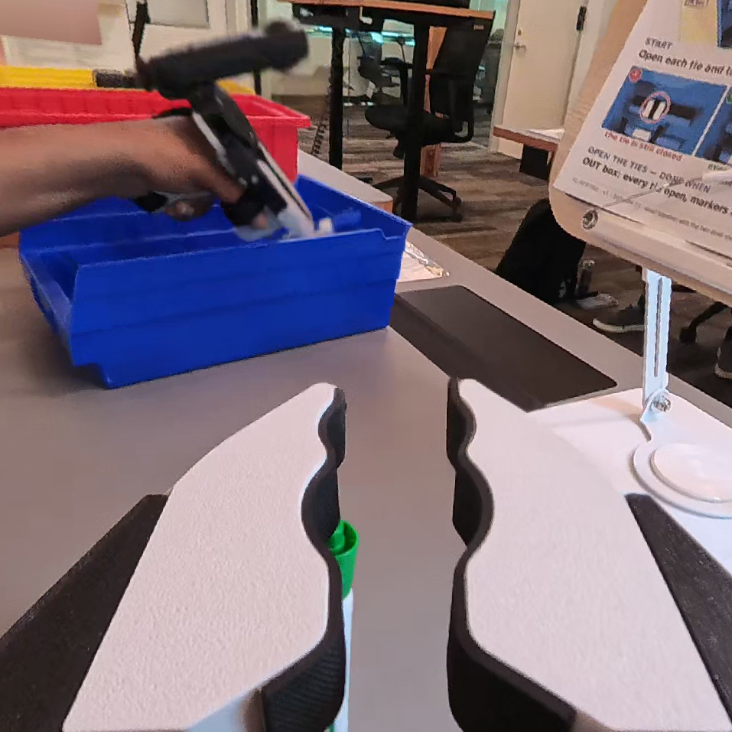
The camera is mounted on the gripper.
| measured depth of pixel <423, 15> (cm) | 323.0 |
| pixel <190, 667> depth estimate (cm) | 6.7 |
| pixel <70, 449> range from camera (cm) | 41.8 |
